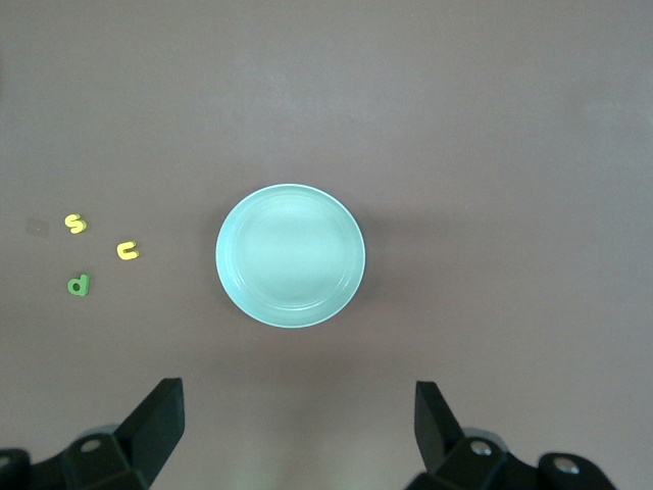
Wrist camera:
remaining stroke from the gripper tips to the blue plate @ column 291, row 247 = 385 mm.
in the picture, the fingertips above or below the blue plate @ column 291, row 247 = Below.
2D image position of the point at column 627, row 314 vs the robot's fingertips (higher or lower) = Higher.
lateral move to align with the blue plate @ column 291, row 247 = 38 mm left.
